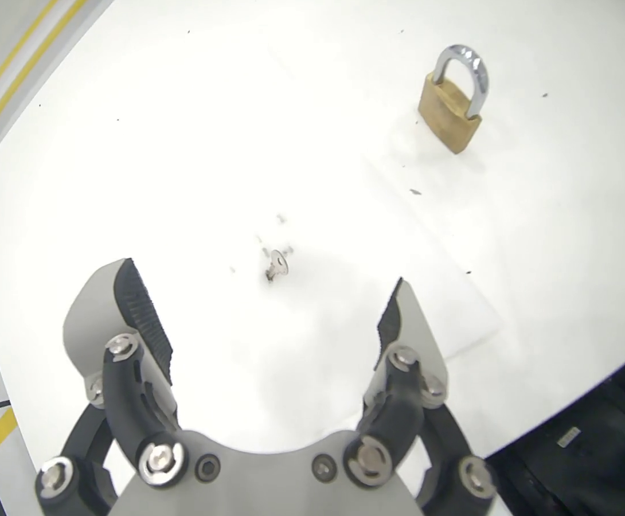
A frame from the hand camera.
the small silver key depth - 214 millimeters.
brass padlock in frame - Yep.
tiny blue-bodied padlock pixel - Tiny blue-bodied padlock not found.
